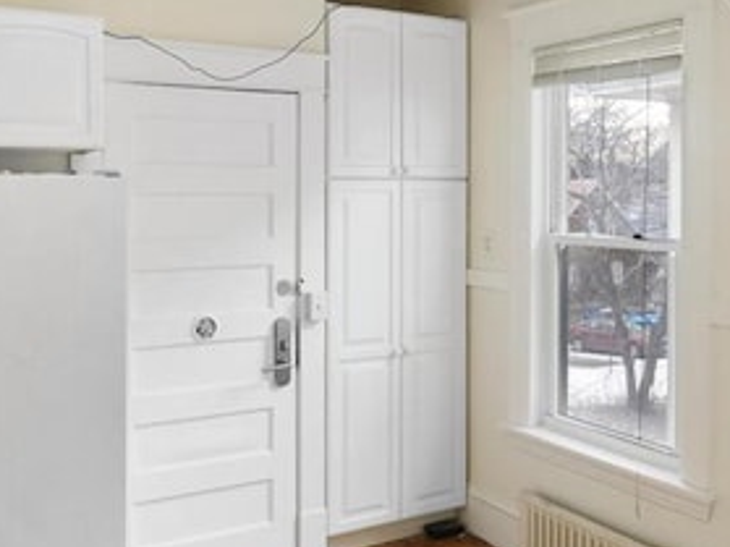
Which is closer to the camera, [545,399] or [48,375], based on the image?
[48,375]

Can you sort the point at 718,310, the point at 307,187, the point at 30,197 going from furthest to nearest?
the point at 307,187 > the point at 718,310 > the point at 30,197

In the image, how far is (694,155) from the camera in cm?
303

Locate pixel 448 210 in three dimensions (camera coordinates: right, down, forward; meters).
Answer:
(0.37, -0.28, 4.06)

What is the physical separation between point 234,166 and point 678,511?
2.01 metres

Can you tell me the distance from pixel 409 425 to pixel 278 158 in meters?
1.31

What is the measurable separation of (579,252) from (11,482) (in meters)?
2.28

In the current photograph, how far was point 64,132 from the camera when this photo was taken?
9.44 ft

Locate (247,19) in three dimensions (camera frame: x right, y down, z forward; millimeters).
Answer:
(-459, -992, 3540)

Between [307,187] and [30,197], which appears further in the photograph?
[307,187]

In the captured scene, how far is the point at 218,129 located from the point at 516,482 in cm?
191

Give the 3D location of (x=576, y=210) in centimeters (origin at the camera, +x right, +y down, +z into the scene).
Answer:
(85, -25, 367)

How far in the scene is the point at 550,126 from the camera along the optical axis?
3.71 m

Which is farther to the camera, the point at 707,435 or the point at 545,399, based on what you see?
the point at 545,399

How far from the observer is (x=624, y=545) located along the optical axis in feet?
10.5

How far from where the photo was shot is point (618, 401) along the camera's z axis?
3.53 m

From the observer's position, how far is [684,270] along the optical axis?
3086mm

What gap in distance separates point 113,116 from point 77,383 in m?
1.13

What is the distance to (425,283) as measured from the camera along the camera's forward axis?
402 centimetres

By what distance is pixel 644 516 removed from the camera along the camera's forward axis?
3252 millimetres

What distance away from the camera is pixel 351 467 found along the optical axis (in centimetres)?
388

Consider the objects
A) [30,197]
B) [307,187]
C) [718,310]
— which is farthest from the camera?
[307,187]

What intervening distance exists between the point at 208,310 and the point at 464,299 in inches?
48.9
